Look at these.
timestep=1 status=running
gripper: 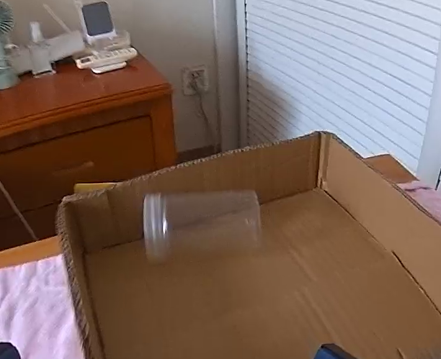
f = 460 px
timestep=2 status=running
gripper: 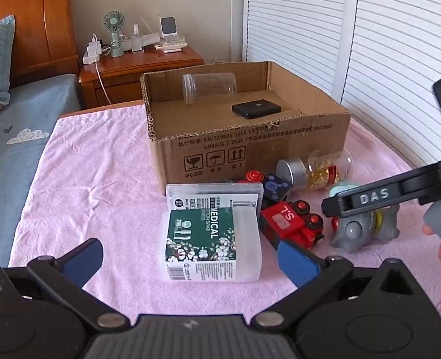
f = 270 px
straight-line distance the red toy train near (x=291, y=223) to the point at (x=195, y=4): 129.3 cm
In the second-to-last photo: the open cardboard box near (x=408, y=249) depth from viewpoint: 34.0 cm
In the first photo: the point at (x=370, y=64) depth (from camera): 83.8 cm
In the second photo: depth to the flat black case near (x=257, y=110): 41.2 cm
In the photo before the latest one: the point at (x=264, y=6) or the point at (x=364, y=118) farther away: The point at (x=264, y=6)
